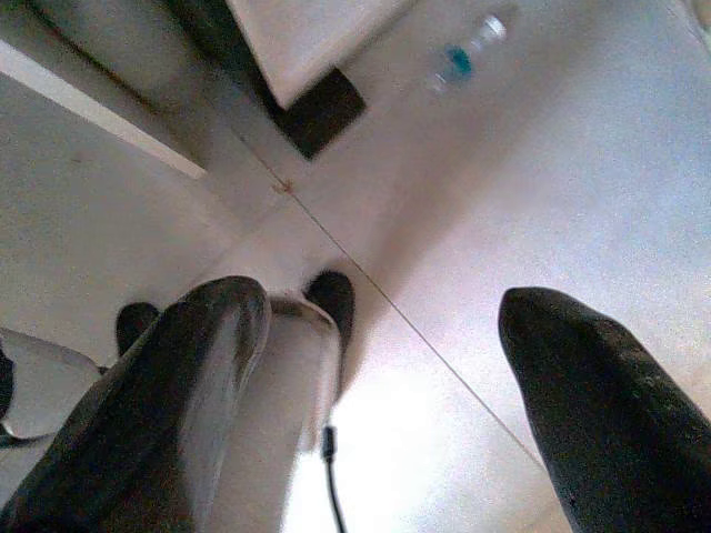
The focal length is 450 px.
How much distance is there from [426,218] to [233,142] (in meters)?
0.29

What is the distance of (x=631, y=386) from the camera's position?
6.3cm

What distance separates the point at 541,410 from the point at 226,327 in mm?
59

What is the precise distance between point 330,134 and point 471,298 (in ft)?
1.00

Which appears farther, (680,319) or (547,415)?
(680,319)

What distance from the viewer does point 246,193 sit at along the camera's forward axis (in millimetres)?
644

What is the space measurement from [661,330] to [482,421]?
0.29 meters

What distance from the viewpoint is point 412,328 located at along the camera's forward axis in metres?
0.64

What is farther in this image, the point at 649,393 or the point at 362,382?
the point at 362,382

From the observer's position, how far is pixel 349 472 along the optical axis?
645 mm

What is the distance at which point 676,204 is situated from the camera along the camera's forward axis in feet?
2.11

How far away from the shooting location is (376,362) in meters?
0.64

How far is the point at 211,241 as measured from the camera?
2.117ft

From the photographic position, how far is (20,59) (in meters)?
0.30

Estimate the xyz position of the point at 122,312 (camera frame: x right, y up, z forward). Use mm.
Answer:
(-332, -73, 638)

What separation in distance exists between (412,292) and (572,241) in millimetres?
240

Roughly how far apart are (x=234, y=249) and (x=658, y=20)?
693 millimetres

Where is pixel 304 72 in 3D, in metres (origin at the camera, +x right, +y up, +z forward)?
(-0.064, 0.234, 0.557)

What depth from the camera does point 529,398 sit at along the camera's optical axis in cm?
8.8

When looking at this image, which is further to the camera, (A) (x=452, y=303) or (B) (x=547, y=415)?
(A) (x=452, y=303)

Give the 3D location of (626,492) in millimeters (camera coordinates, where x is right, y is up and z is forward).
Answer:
(37, -31, 61)
